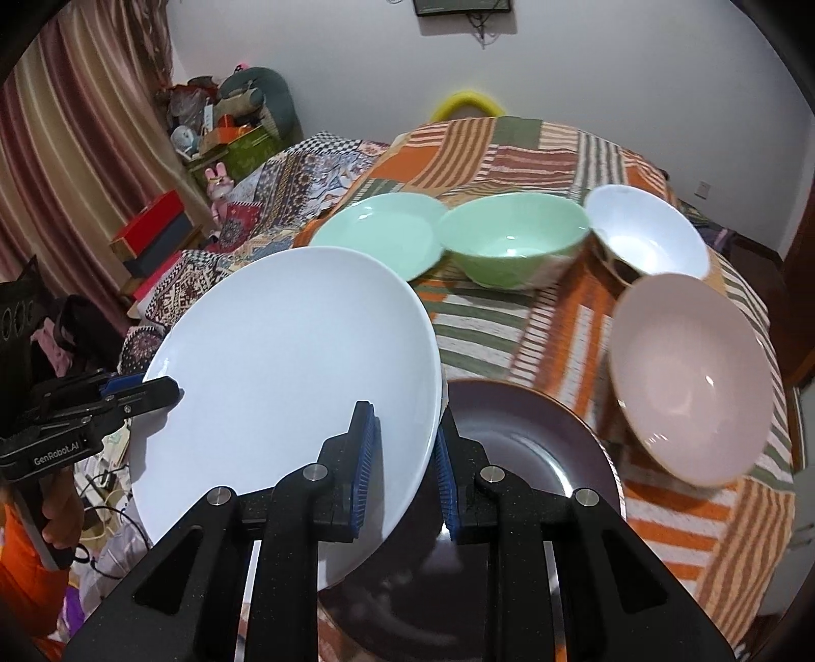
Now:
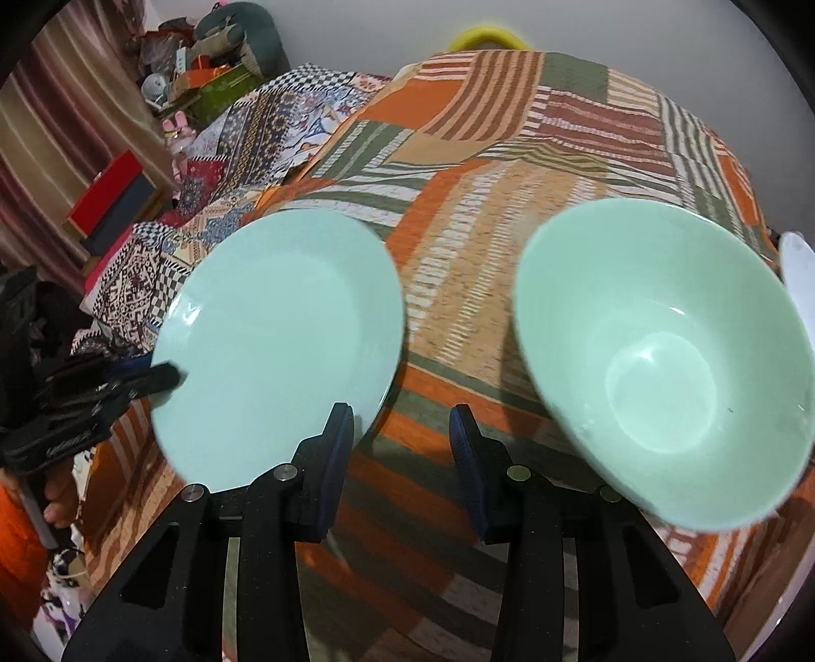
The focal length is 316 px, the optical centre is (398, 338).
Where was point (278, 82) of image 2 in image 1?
[302, 146]
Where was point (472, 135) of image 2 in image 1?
[443, 183]
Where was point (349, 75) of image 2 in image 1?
[357, 142]
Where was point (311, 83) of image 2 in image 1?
[328, 148]
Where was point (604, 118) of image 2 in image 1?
[534, 160]
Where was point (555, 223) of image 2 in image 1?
[457, 207]
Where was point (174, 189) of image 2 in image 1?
[212, 228]
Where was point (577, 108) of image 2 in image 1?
[516, 156]
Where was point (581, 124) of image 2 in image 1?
[517, 167]
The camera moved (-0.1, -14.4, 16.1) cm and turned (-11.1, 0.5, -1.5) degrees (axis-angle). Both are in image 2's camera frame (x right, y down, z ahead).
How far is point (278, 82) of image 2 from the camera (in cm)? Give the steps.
Match in image 1: (302, 146)
Lens distortion: too large to triangulate
Depth by eye: about 52.9 cm
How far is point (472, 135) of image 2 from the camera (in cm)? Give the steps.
Match in image 1: (443, 183)
Lens distortion: too large to triangulate
Depth by eye: about 33.4 cm
